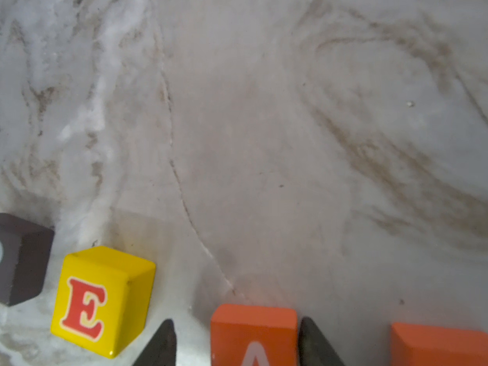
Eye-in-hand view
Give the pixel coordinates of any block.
(254, 361)
